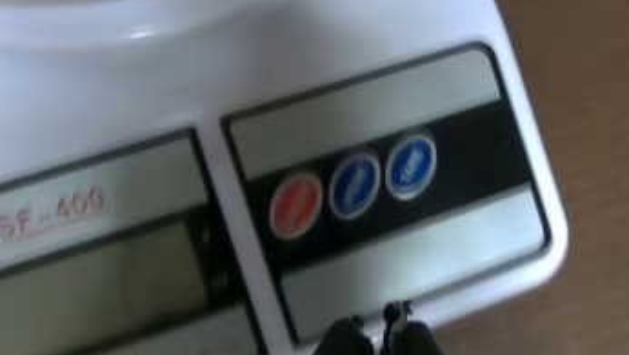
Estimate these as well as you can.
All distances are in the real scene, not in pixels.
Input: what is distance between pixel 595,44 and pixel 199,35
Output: approx. 111 mm
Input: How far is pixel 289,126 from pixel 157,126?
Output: approx. 30 mm
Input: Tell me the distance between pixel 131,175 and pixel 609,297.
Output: approx. 126 mm
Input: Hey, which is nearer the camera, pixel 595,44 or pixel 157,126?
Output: pixel 157,126
